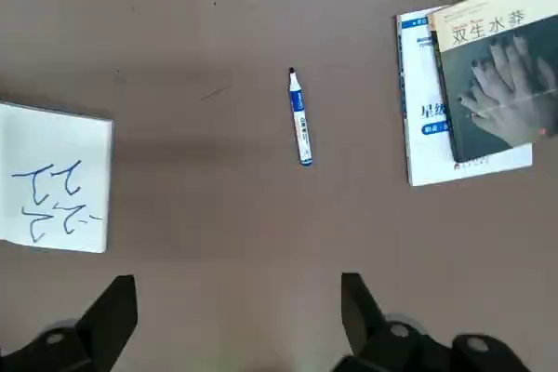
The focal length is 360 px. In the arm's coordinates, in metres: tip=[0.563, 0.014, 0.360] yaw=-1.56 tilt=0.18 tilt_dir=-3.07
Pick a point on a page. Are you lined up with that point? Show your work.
Page: at (59, 152)
Going straight down, the gripper lands at: (253, 114)
Error right in the image ~ -0.273 m
Error up in the image ~ -0.050 m
Image right, in the arm's axes = (cos(yaw), sin(yaw)) = (cos(-1.56), sin(-1.56)) = (0.011, -1.000)
Image up, in the arm's axes = (-sin(yaw), cos(yaw)) = (1.000, 0.011)
Move = error right * image right + error up * image up = -0.273 * (0.011, -1.000) + (-0.050) * (1.000, 0.011) = (-0.053, 0.272) m
Target = tip + move = (0.563, 0.014) + (-0.053, 0.272) = (0.510, 0.286) m
Length of the move = sqrt((-0.053)**2 + 0.272**2) = 0.277 m
Lined up (within 0.02 m)? 0.277 >= 0.02, so no
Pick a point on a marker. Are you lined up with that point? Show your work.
Marker: at (302, 139)
Going straight down, the gripper lands at: (253, 114)
Error right in the image ~ 0.068 m
Error up in the image ~ -0.033 m
Image right, in the arm's axes = (cos(yaw), sin(yaw)) = (cos(-1.56), sin(-1.56)) = (0.011, -1.000)
Image up, in the arm's axes = (-sin(yaw), cos(yaw)) = (1.000, 0.011)
Move = error right * image right + error up * image up = 0.068 * (0.011, -1.000) + (-0.033) * (1.000, 0.011) = (-0.032, -0.068) m
Target = tip + move = (0.563, 0.014) + (-0.032, -0.068) = (0.531, -0.054) m
Length of the move = sqrt((-0.032)**2 + (-0.068)**2) = 0.075 m
Lined up (within 0.02 m)? 0.075 >= 0.02, so no
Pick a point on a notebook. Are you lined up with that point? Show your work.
Notebook: at (431, 163)
Going straight down, the gripper lands at: (253, 114)
Error right in the image ~ 0.250 m
Error up in the image ~ -0.070 m
Image right, in the arm's axes = (cos(yaw), sin(yaw)) = (cos(-1.56), sin(-1.56)) = (0.011, -1.000)
Image up, in the arm's axes = (-sin(yaw), cos(yaw)) = (1.000, 0.011)
Move = error right * image right + error up * image up = 0.250 * (0.011, -1.000) + (-0.070) * (1.000, 0.011) = (-0.067, -0.251) m
Target = tip + move = (0.563, 0.014) + (-0.067, -0.251) = (0.496, -0.237) m
Length of the move = sqrt((-0.067)**2 + (-0.251)**2) = 0.260 m
Lined up (within 0.02 m)? 0.260 >= 0.02, so no
